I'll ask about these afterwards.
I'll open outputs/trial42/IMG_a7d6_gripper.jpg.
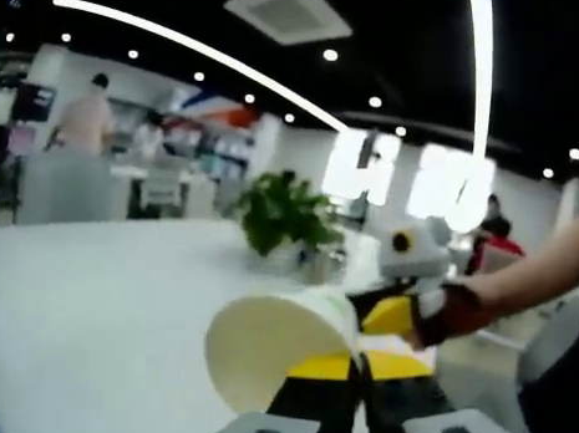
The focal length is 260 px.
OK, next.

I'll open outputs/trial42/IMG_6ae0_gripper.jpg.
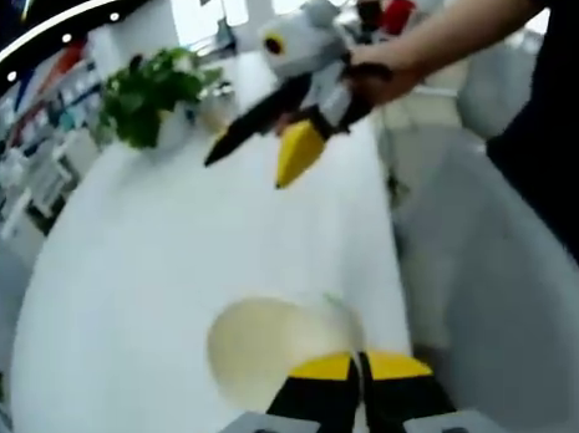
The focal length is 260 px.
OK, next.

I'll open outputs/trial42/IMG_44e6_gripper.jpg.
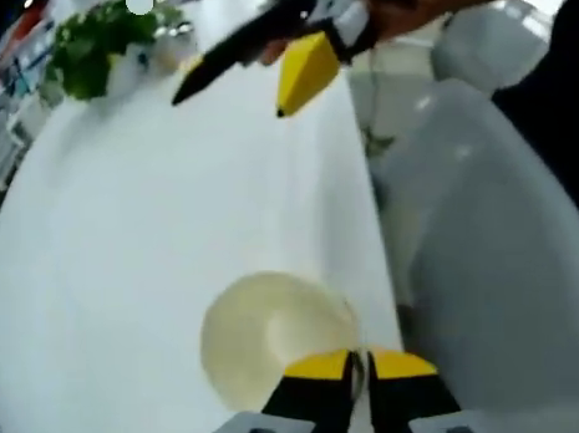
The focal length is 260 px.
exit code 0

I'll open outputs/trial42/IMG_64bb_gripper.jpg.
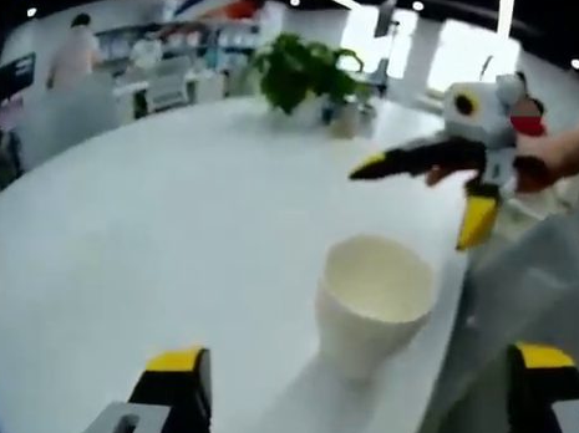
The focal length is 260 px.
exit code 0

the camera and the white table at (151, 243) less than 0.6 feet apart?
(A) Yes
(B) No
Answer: (B) No
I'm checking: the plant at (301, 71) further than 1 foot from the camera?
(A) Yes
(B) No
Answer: (A) Yes
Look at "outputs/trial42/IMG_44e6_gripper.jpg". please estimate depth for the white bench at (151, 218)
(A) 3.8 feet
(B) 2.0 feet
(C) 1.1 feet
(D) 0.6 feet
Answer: (C) 1.1 feet
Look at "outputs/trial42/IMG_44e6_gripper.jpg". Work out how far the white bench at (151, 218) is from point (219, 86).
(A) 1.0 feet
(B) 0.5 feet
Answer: (A) 1.0 feet
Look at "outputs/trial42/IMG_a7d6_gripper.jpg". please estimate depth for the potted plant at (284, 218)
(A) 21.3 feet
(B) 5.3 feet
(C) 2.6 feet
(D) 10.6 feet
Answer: (C) 2.6 feet
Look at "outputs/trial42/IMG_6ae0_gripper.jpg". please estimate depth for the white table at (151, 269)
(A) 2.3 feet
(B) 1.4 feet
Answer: (B) 1.4 feet
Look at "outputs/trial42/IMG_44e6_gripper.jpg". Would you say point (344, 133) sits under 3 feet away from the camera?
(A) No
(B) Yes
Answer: (B) Yes
